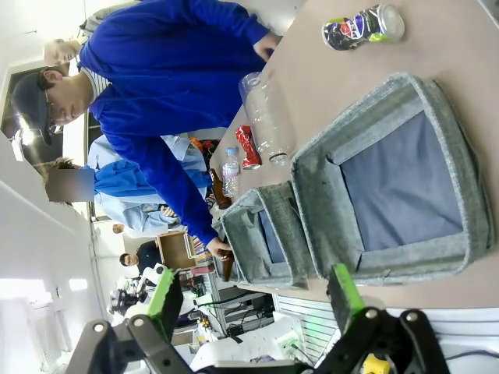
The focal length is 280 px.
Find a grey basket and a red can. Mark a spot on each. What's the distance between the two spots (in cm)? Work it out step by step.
Grey basket: at (330, 174), depth ≈ 49.6 cm
Red can: at (252, 161), depth ≈ 79.0 cm
Gap in the image plane ≈ 14.9 cm
Depth gap = 79.0 − 49.6 = 29.4 cm
Distance = √(gap in the image plane² + depth gap²) = √(14.9² + 29.4²) = 33.0 cm
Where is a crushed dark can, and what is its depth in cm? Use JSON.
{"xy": [376, 23], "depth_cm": 28.9}
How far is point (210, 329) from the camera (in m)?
2.460
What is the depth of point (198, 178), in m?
1.368
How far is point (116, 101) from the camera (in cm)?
76.4
